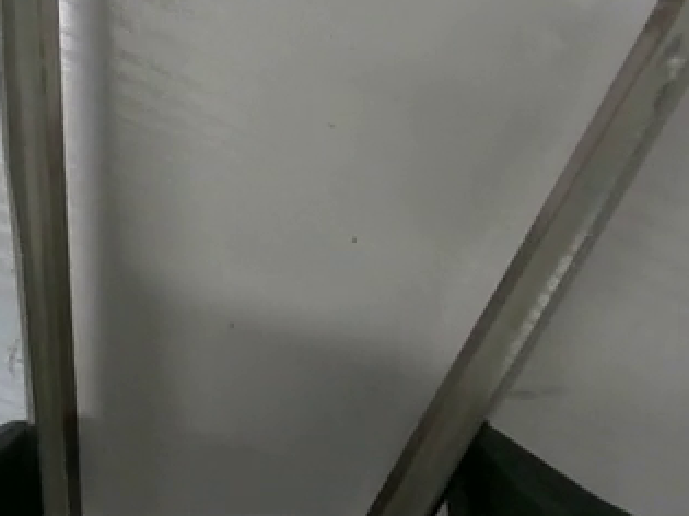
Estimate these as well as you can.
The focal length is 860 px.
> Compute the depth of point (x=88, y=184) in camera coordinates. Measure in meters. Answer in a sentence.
The depth of point (x=88, y=184) is 0.138 m.
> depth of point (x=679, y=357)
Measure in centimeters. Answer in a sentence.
Relative to the camera, point (x=679, y=357) sits at a depth of 15.0 cm.
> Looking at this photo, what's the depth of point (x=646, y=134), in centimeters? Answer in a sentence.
The distance between the lens and point (x=646, y=134) is 14.3 cm.
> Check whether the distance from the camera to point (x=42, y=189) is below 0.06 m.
No
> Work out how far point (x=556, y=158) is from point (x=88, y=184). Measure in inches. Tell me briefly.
Straight-line distance, point (x=556, y=158) to point (x=88, y=184): 3.0 in.
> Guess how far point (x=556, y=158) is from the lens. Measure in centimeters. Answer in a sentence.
Point (x=556, y=158) lies at roughly 14.2 cm from the camera.
